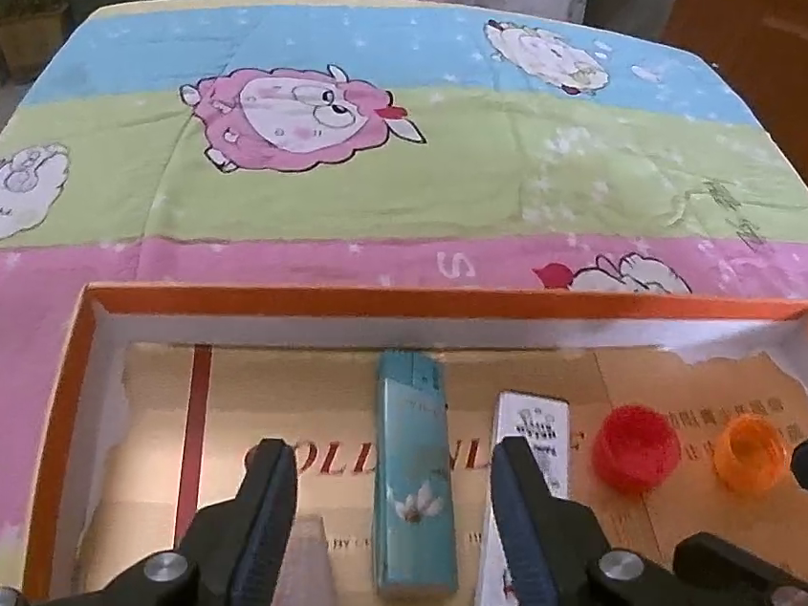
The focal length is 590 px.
> If the arm swaps the places of the teal lighter located at <416, 475> and the red cap located at <638, 450>, which way does the teal lighter located at <416, 475> travel in the image, right or left?
Right.
> If something struck the orange cap located at <749, 453> on its right as seen in the photo, would the orange cap located at <749, 453> move toward the middle or the edge of the frame?
The middle.
> Making a two-panel strip of the orange cap located at <749, 453> and the white lighter located at <551, 439> arranged as they are in the photo, which panel goes on the left, the white lighter located at <551, 439> or the orange cap located at <749, 453>?
The white lighter.
> In a copy of this image mirrored left-to-right, is the teal lighter located at <416, 475> to the left or right of the red cap located at <638, 450>?
Right.
